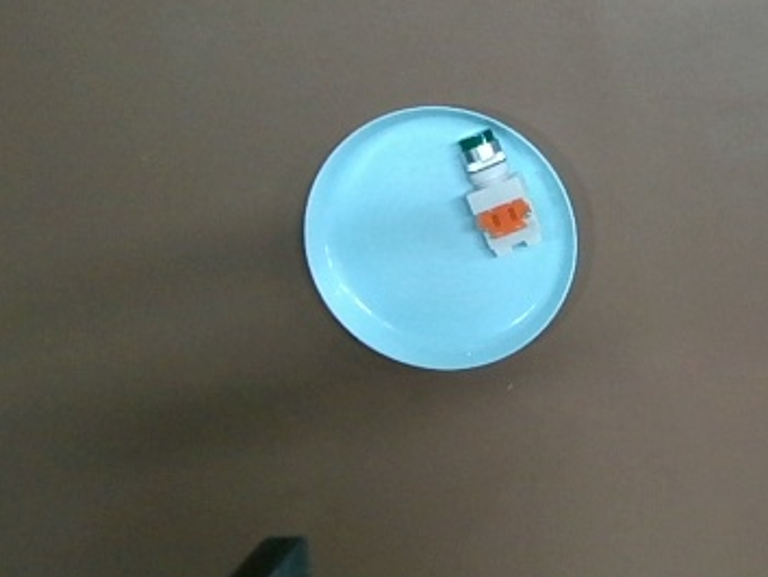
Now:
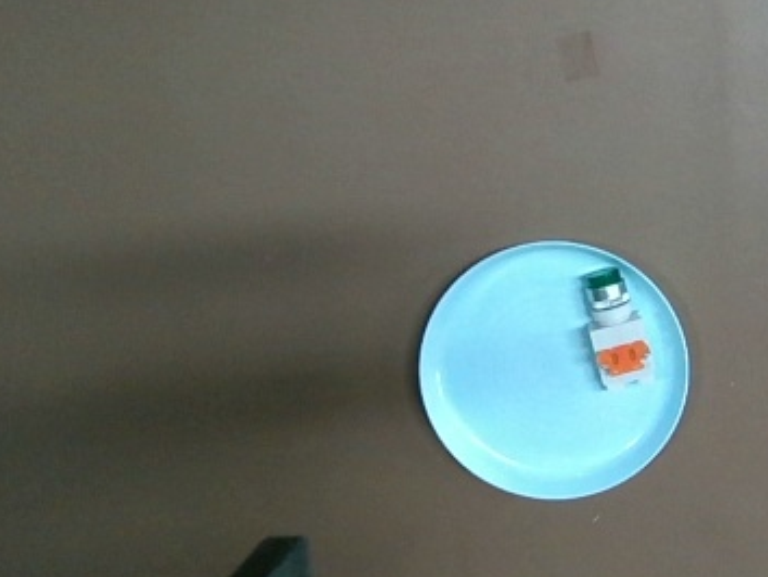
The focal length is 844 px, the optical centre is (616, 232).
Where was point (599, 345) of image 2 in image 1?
[478, 208]
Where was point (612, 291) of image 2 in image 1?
[485, 151]
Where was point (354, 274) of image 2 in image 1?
[231, 166]
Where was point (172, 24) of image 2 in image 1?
out of view
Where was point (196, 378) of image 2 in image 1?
[95, 288]
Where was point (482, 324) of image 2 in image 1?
[364, 202]
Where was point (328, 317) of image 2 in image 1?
[213, 213]
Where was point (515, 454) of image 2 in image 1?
[418, 330]
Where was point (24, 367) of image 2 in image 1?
out of view
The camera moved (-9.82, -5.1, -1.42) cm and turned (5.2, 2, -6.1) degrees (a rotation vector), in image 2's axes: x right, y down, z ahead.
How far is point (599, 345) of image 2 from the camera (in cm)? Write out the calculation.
In image 1: (478, 208)
Lens distortion: small
With the camera's turn undone = (478, 208) rotated by (-5.2, -2, 6.1) degrees = (447, 268)
Disparity in x = 447 - 599 = -152 px
Pixels from centre = 447 - 616 = -169 px
Depth = (focal length * move right - pixels from centre * move ahead) / disparity = (844 * (-9.82) - (-169) * (-1.42)) / (-152) = (-8288.08 - 239.98) / (-152) = -8528.06 / (-152) = 56.1 cm
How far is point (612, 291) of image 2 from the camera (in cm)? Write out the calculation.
In image 1: (485, 151)
Lens distortion: small
With the camera's turn undone = (485, 151) rotated by (-5.2, -2, 6.1) degrees = (461, 212)
Disparity in x = 461 - 612 = -151 px
Pixels from centre = 461 - 616 = -155 px
Depth = (focal length * move right - pixels from centre * move ahead) / disparity = (844 * (-9.82) - (-155) * (-1.42)) / (-151) = (-8288.08 - 220.1) / (-151) = -8508.18 / (-151) = 56.3 cm
